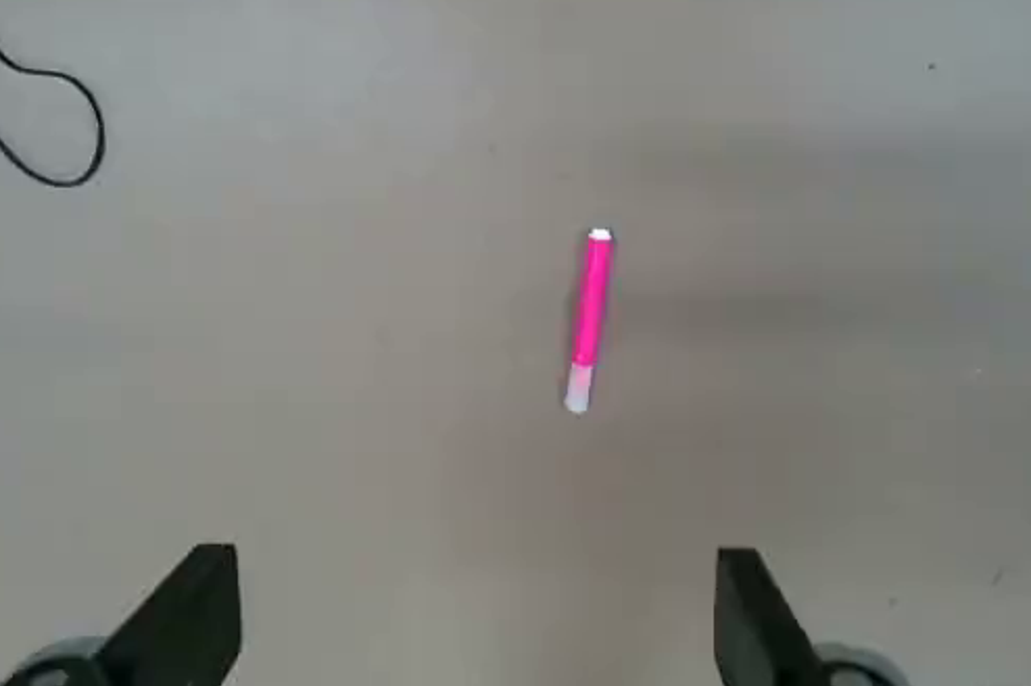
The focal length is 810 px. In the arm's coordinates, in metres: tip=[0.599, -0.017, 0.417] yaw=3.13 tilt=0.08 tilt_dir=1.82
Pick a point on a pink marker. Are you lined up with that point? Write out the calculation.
Pink marker: pixel (593, 290)
Going straight down, the gripper lands at: (511, 247)
Gap right in the image: about 0.057 m
Gap up in the image: about -0.030 m
Image right, in the arm's axes = (cos(yaw), sin(yaw)) = (cos(3.13), sin(3.13)) = (-1.000, 0.012)
Image up, in the arm's axes = (-sin(yaw), cos(yaw)) = (-0.012, -1.000)
Move = gap right * image right + gap up * image up = 0.057 * (-1.000, 0.012) + (-0.030) * (-0.012, -1.000) = (-0.057, 0.031) m
Goal = tip + move = (0.599, -0.017) + (-0.057, 0.031) = (0.542, 0.014) m
Length of the move = sqrt((-0.057)^2 + 0.031^2) = 0.065 m
Lined up (within 0.02 m)? 0.065 >= 0.02, so no
